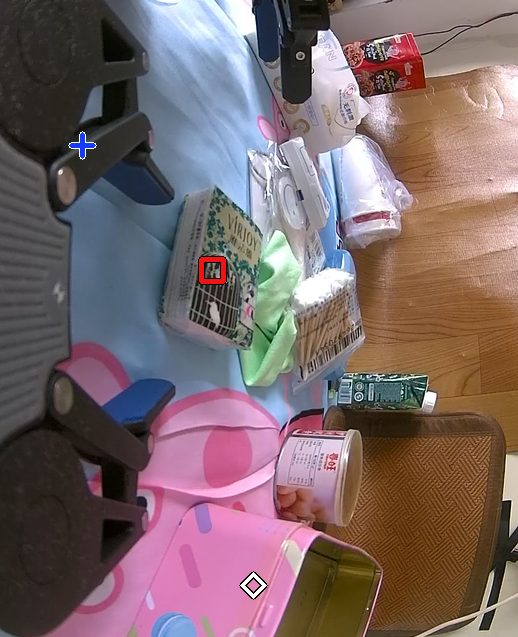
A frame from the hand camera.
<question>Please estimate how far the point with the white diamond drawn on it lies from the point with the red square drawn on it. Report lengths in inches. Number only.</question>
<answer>6.1</answer>
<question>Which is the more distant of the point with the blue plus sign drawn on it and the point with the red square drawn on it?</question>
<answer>point with the red square drawn on it</answer>
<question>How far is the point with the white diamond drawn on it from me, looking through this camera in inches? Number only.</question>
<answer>5.2</answer>
